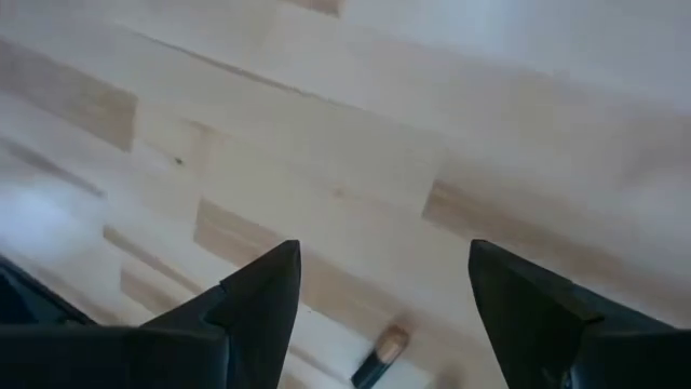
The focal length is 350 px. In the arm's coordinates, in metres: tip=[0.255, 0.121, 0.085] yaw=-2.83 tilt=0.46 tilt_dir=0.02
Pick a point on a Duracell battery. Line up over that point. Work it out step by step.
Duracell battery: at (392, 341)
Where the gripper would land: (441, 196)
Gap right in the image ≈ -0.024 m
Gap up in the image ≈ -0.096 m
Image right, in the arm's axes = (cos(yaw), sin(yaw)) = (cos(-2.83), sin(-2.83)) = (-0.952, -0.307)
Image up, in the arm's axes = (-sin(yaw), cos(yaw)) = (0.307, -0.952)
Move = gap right × image right + gap up × image up = -0.024 × (-0.952, -0.307) + (-0.096) × (0.307, -0.952) = (-0.007, 0.099) m
Goal = tip + move = (0.255, 0.121) + (-0.007, 0.099) = (0.248, 0.220) m
Distance to move = √((-0.007)² + 0.099²) = 0.099 m
Already lined up (within 0.02 m)? 0.099 ≥ 0.02, so no
